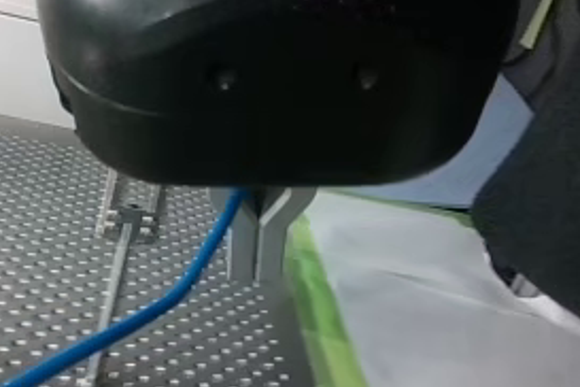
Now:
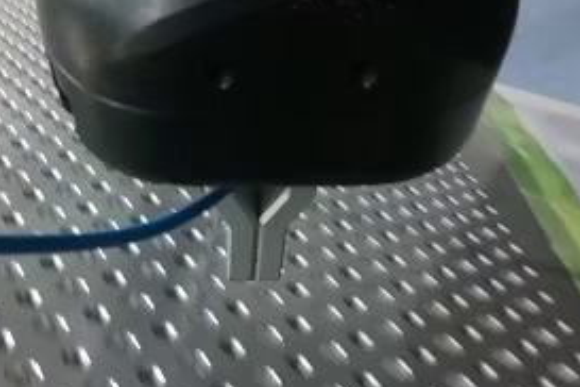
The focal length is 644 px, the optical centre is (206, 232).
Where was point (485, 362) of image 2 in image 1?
out of view
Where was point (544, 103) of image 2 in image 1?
[337, 207]
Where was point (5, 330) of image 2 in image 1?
out of view
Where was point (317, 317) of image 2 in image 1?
out of view
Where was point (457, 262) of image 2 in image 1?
out of view
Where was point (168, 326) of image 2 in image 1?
out of view
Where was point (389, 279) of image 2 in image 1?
out of view
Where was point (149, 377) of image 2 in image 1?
out of view
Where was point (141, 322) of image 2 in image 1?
out of view
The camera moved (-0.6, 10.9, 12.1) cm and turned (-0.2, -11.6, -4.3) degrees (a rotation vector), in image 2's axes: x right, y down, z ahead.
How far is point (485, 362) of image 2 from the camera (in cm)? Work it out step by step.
Same point in image 1: out of view, so can't triangulate
Estimated depth ~ 20.7 cm
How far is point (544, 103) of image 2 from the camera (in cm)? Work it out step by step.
Same point in image 1: (337, 207)
Lens distortion: small
With the camera's turn undone = (337, 207) rotated by (0.2, 11.6, 4.3) degrees = (482, 219)
Parallax in y = 219 - 103 = 116 px
Pixels from centre = 219 - 232 = -13 px
Depth = (focal length * move down - pixels from centre * move ahead) / parallax = (644 * 10.9 - (-13) * 12.1) / 116 = (7019.6 - (-157.3)) / 116 = 7176.9 / 116 = 61.9 cm
